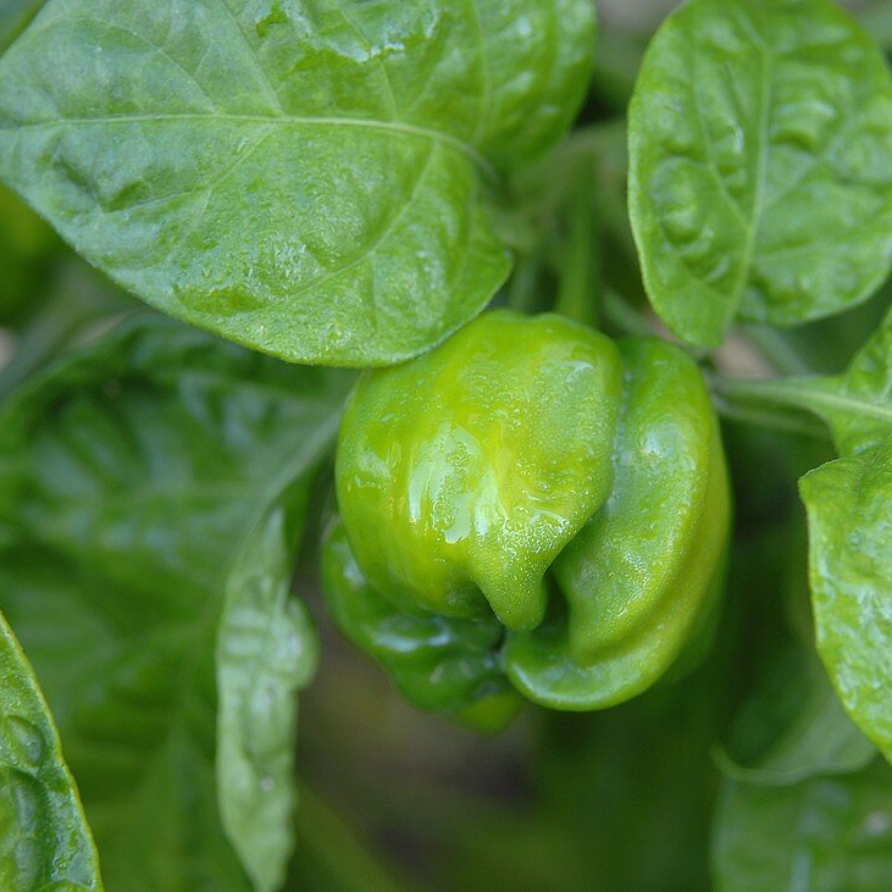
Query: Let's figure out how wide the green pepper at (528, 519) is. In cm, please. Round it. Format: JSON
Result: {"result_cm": 4}
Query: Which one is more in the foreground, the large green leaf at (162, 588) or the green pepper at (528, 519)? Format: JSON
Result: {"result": "green pepper"}
